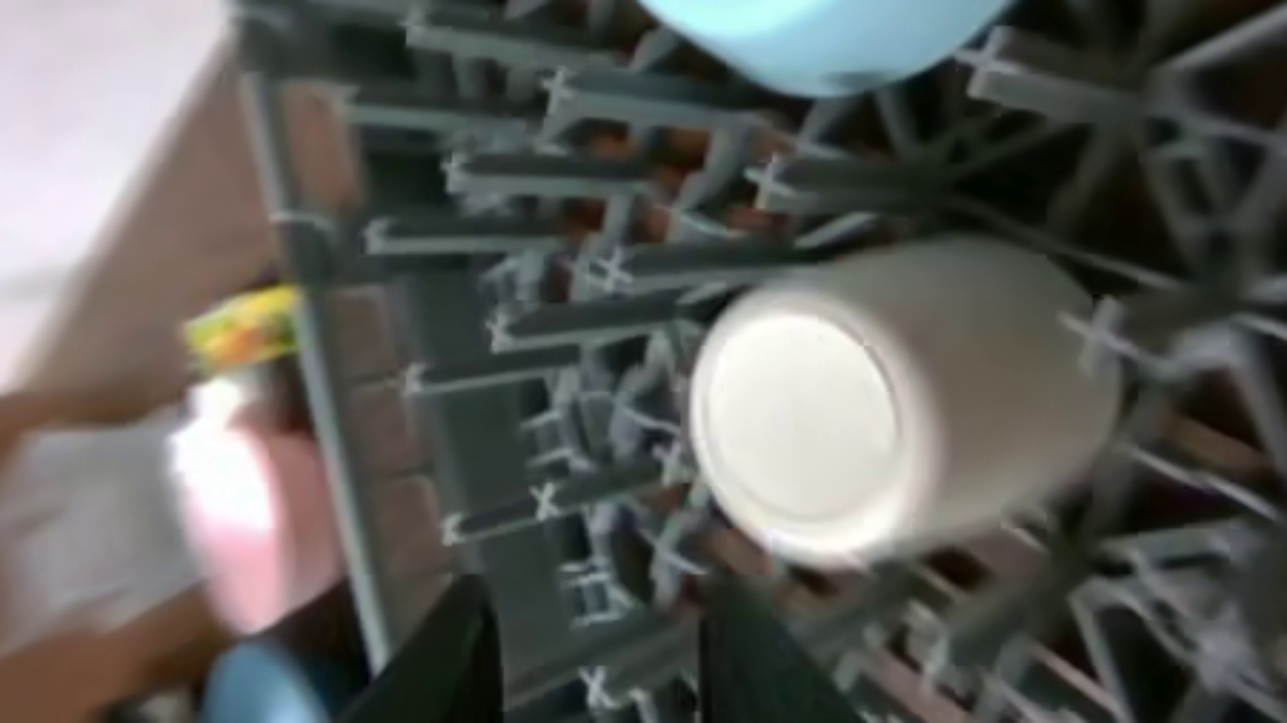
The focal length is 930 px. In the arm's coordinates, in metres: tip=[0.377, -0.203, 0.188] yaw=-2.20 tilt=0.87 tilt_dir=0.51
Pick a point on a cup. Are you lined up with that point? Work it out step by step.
Cup: at (890, 398)
Spot straight below the gripper: (1128, 412)
Error right in the picture ~ -0.020 m
Error up in the picture ~ 0.010 m
Picture right, in the arm's axes = (cos(yaw), sin(yaw)) = (cos(-2.20), sin(-2.20)) = (-0.589, -0.808)
Picture up, in the arm's axes = (-sin(yaw), cos(yaw)) = (0.808, -0.589)
Move = error right * picture right + error up * picture up = -0.020 * (-0.589, -0.808) + 0.010 * (0.808, -0.589) = (0.020, 0.010) m
New position = tip + move = (0.377, -0.203) + (0.020, 0.010) = (0.397, -0.193) m
Distance to move = sqrt(0.020**2 + 0.010**2) = 0.022 m
Lined up (within 0.02 m)? 0.022 >= 0.02, so no
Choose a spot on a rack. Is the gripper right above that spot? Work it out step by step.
Rack: at (416, 170)
Spot straight below the gripper: (1128, 412)
Error right in the picture ~ -0.291 m
Error up in the picture ~ 0.063 m
Picture right, in the arm's axes = (cos(yaw), sin(yaw)) = (cos(-2.20), sin(-2.20)) = (-0.589, -0.808)
Picture up, in the arm's axes = (-sin(yaw), cos(yaw)) = (0.808, -0.589)
Move = error right * picture right + error up * picture up = -0.291 * (-0.589, -0.808) + 0.063 * (0.808, -0.589) = (0.222, 0.198) m
New position = tip + move = (0.377, -0.203) + (0.222, 0.198) = (0.599, -0.005) m
Distance to move = sqrt(0.222**2 + 0.198**2) = 0.297 m
Lined up (within 0.02 m)? 0.297 >= 0.02, so no
